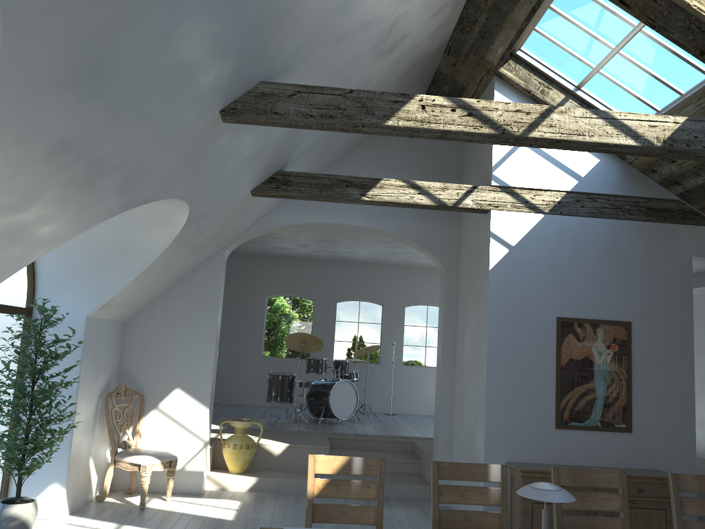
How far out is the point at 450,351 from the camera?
23.1ft

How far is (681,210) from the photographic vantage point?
6128 millimetres

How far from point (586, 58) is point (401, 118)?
8.65ft

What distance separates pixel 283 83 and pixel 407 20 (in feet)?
4.27

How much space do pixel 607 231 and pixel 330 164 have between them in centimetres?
312

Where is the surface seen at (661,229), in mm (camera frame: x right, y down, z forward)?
(3074, -345, 6066)

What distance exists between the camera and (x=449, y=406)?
6949mm

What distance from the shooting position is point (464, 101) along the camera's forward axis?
13.2 ft

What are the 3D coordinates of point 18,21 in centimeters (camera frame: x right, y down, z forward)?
(-119, -87, 218)

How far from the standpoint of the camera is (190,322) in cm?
689

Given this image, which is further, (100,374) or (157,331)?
(157,331)

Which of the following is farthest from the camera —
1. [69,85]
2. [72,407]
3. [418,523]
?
[418,523]

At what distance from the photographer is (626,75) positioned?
5500 millimetres

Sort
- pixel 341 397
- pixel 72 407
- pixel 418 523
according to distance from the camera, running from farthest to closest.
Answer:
pixel 341 397
pixel 418 523
pixel 72 407

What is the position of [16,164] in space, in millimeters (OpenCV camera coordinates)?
(-1597, -476, 2899)

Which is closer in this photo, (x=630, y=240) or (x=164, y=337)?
(x=630, y=240)

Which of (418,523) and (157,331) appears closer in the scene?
(418,523)

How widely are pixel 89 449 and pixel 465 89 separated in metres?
5.42

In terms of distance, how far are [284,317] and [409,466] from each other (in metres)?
5.10

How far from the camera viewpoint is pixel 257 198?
6.23 metres

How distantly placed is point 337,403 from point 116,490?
3.81 m

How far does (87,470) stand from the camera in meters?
5.98

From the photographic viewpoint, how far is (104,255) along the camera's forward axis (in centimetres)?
561
